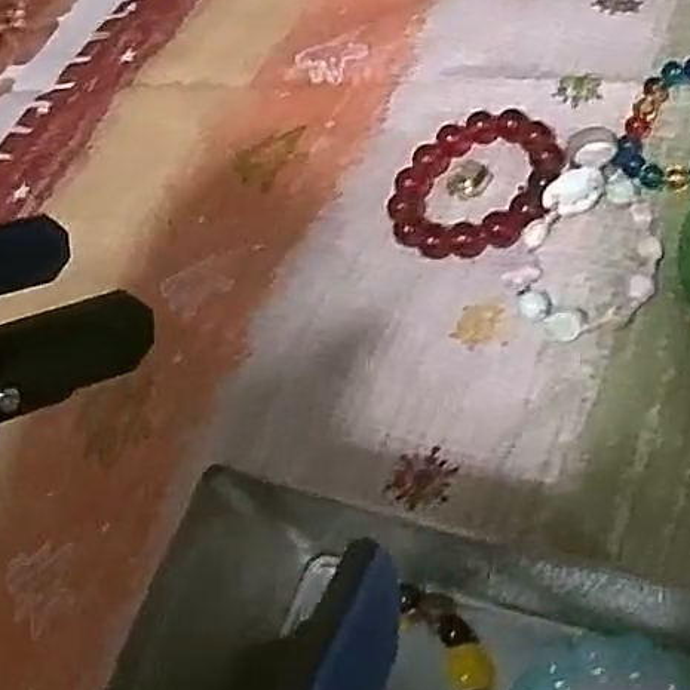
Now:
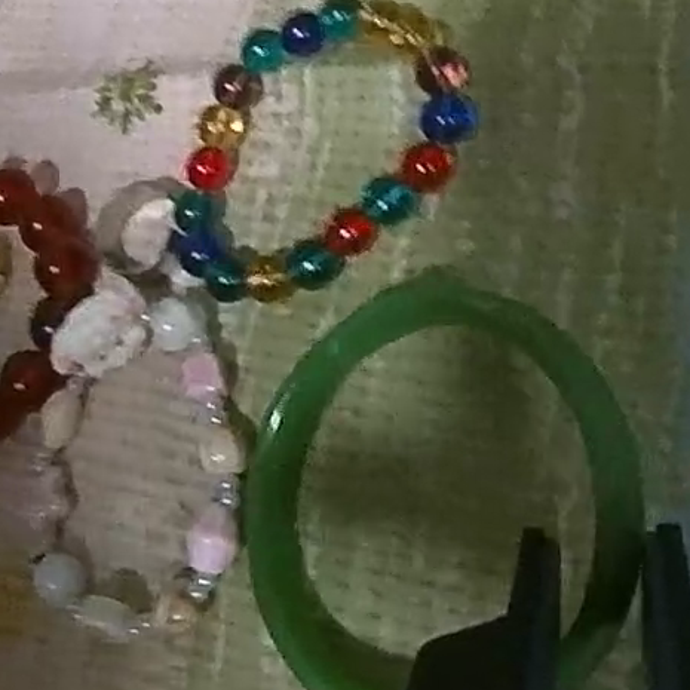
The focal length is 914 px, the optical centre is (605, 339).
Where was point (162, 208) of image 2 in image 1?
[603, 144]
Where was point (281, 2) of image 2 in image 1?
[672, 54]
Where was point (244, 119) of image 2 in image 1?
[657, 107]
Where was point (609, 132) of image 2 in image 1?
out of view
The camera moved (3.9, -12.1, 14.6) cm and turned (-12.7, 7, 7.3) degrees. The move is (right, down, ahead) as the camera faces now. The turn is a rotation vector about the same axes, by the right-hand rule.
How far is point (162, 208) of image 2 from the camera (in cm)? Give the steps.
In image 1: (603, 144)
Lens distortion: too large to triangulate
Depth ≈ 17.7 cm
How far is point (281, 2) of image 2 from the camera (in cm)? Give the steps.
In image 1: (672, 54)
Lens distortion: too large to triangulate
Depth ≈ 19.0 cm
